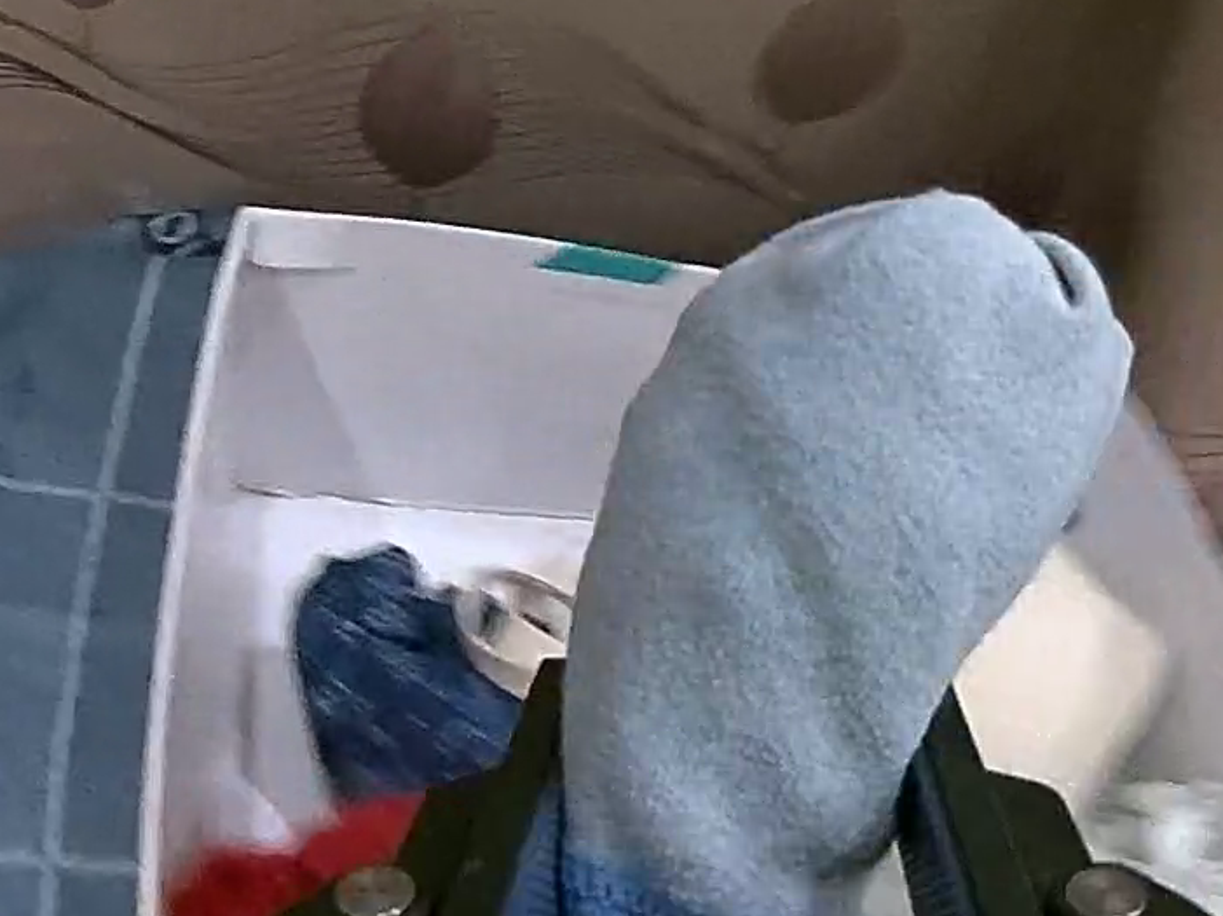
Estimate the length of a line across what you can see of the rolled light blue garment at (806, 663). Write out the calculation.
Physical size ≈ 3.8 cm
Opposite edges: (590, 544), (924, 728)
Size in the image = √((924 − 590)² + (728 − 544)²) = 381 px
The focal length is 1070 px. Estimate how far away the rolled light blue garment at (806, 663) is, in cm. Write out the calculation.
Distance from the camera = focal length × physical size ÷ size in the image = 1070 × 3.8 ÷ 381 = 10.7 cm
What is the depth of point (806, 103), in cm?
43.2
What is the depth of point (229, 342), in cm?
24.7
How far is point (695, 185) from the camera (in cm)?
46.7
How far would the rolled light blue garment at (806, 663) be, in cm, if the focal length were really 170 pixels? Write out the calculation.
Distance from the camera = focal length × physical size ÷ size in the image = 170 × 3.8 ÷ 381 = 1.7 cm
